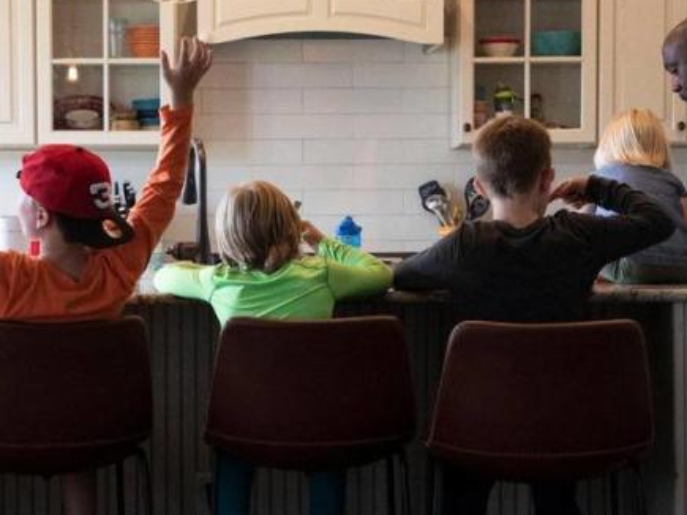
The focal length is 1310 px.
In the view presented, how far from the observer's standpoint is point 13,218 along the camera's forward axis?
3542mm

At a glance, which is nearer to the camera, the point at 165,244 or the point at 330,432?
the point at 330,432

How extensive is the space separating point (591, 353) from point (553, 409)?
126 mm

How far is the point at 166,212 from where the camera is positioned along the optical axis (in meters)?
2.79

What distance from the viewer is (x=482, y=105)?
16.8ft

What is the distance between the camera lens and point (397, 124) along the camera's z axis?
17.4 feet

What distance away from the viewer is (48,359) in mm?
2448

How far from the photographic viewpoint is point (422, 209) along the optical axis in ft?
17.4

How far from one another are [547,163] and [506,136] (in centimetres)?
10

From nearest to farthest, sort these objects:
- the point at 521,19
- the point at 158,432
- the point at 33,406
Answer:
1. the point at 33,406
2. the point at 158,432
3. the point at 521,19

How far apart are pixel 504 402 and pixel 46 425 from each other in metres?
0.86

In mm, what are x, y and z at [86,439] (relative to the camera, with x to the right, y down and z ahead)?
(-489, 347, 2473)

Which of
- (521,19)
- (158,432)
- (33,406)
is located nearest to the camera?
(33,406)

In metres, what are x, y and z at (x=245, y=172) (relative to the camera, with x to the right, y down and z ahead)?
(-0.39, -0.34, 5.28)

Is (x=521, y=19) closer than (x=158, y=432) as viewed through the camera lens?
No

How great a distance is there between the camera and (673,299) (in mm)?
2741

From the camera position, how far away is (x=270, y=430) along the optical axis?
2.48 metres

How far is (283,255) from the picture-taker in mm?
2650

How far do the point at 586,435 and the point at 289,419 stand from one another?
0.55 metres

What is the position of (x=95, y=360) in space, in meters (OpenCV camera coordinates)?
(-0.47, 0.20, 2.48)

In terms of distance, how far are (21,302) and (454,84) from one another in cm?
287

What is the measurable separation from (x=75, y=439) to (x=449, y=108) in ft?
10.3
